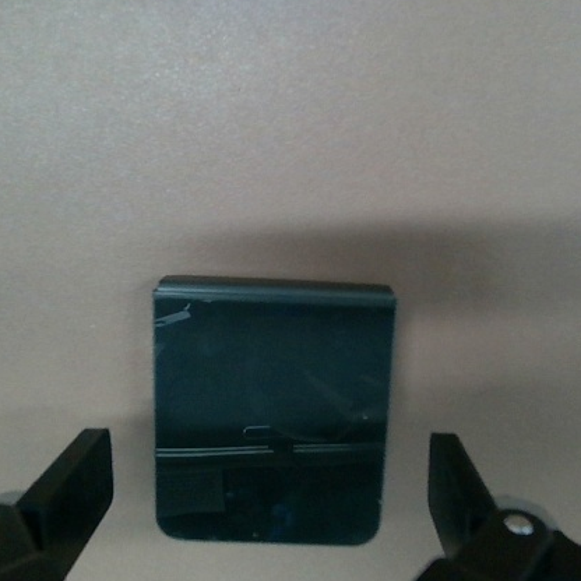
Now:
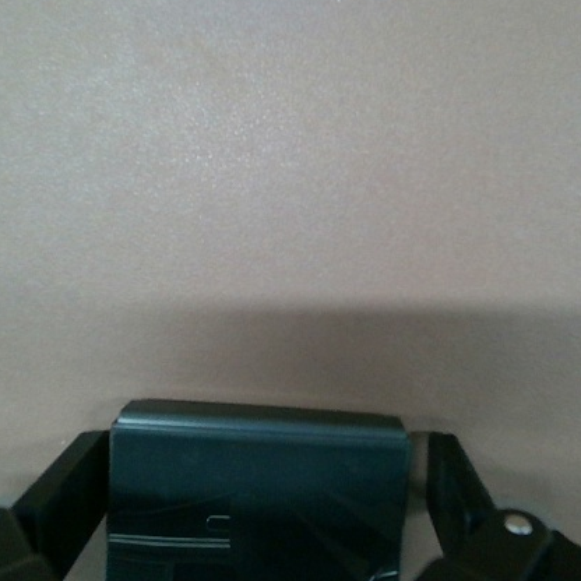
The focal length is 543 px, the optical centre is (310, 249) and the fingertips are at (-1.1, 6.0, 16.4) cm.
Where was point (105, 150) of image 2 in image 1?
[85, 74]
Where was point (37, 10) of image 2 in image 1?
out of view
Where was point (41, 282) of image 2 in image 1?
[52, 196]
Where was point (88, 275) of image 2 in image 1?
[90, 187]
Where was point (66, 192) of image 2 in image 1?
[58, 115]
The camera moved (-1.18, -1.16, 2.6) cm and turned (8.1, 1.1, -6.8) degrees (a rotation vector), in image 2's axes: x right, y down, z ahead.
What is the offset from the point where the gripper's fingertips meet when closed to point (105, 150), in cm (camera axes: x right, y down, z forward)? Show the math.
Match in image 1: (85, 74)
Lens distortion: small, but the shift is too small to rely on once the turn is undone
Depth by eye ≈ 14.7 cm
Right of the camera = (x − centre x) × depth / focal length = (105 − 310) × 14.7 / 543 = -5.5 cm
Down from the camera = (y − centre y) × depth / focal length = (150 − 249) × 14.7 / 543 = -2.7 cm
From the fingertips = (right, down, depth) − fingertips = (-5.5, -2.7, 14.7) − (-1.1, 6.0, 16.4) = (-4.4, -8.7, -1.7) cm
Is that point where the fingertips would close? no
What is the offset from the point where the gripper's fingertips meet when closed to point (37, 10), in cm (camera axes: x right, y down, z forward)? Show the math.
Match in image 1: out of view, so can't triangulate
Depth by eye ≈ 14.6 cm
Right of the camera ≈ -7.5 cm
Down from the camera ≈ -6.5 cm
From the fingertips = (right, down, depth) − fingertips = (-7.5, -6.5, 14.6) − (-1.1, 6.0, 16.4) = (-6.4, -12.5, -1.8) cm
Is that point where the fingertips would close? no
